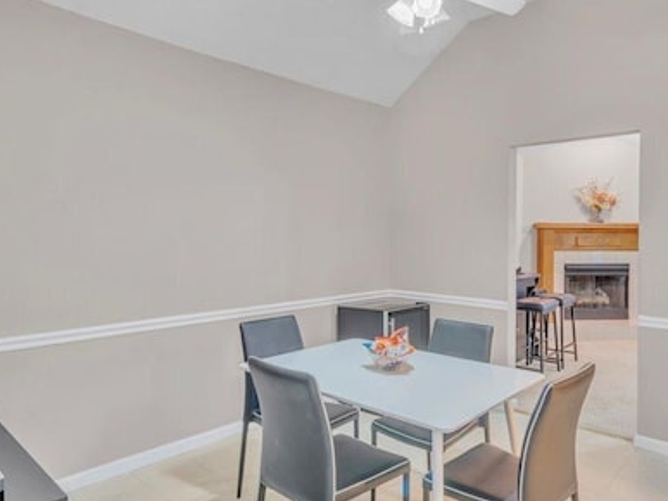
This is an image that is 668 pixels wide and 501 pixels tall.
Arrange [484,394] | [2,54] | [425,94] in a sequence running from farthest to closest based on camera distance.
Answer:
[425,94]
[2,54]
[484,394]

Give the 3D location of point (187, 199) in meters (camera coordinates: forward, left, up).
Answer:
(3.34, 0.88, 0.32)

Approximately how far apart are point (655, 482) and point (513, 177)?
216 cm

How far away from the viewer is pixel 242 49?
342cm

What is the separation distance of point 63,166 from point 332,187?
184cm

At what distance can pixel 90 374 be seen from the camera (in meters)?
3.02

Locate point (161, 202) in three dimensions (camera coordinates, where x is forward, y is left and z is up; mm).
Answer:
(3242, 1004, 289)

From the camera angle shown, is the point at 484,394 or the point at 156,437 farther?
the point at 156,437

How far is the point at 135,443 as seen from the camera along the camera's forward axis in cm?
316

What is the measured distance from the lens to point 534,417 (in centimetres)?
158

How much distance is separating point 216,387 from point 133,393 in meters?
0.52

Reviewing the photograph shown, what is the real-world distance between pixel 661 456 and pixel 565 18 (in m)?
2.89

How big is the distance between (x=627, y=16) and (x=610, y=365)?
340cm

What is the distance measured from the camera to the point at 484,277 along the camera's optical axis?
3818mm

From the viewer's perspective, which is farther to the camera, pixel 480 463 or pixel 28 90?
pixel 28 90

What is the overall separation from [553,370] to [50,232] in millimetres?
4241

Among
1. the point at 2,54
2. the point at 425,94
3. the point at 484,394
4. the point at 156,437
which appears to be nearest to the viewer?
the point at 484,394

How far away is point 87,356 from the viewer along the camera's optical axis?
9.88 ft

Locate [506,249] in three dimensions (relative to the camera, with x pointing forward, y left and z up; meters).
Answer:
(3.67, -1.32, 0.01)

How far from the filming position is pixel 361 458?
6.84 ft

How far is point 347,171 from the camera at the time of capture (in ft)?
13.8

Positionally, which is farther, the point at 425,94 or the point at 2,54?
the point at 425,94

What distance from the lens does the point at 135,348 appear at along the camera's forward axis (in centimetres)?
317
